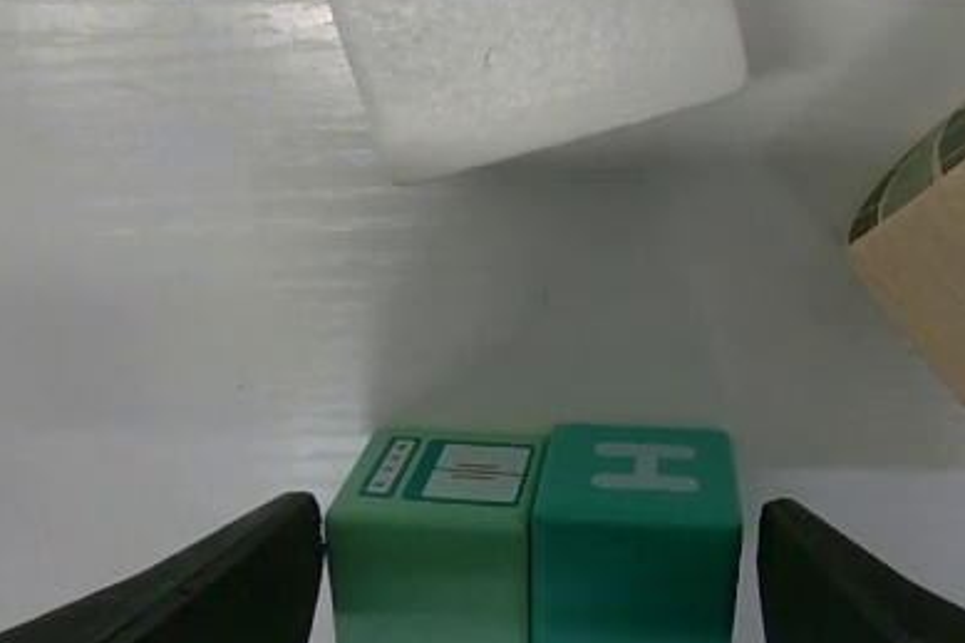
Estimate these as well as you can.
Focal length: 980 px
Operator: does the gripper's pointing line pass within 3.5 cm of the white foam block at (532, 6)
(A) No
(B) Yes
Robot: A
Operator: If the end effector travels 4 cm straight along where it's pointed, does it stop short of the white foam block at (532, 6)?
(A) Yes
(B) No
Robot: B
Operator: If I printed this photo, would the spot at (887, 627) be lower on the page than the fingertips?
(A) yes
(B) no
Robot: A
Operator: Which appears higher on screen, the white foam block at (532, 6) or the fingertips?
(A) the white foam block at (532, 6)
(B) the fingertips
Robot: A
